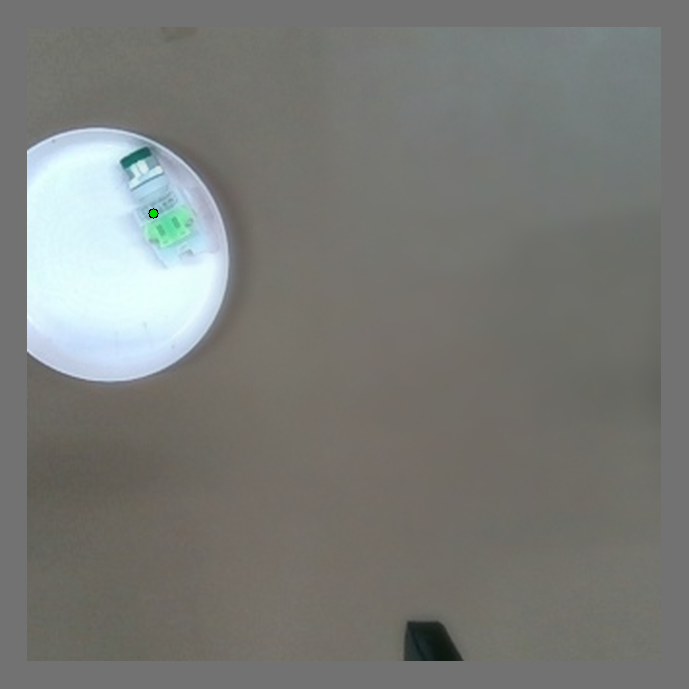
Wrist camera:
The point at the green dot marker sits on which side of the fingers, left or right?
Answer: Left.
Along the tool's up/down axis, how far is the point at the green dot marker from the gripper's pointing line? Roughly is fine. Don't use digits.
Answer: Thirteen centimetres up.
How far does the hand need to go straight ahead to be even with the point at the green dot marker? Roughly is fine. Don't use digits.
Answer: Thirty-seven centimetres.
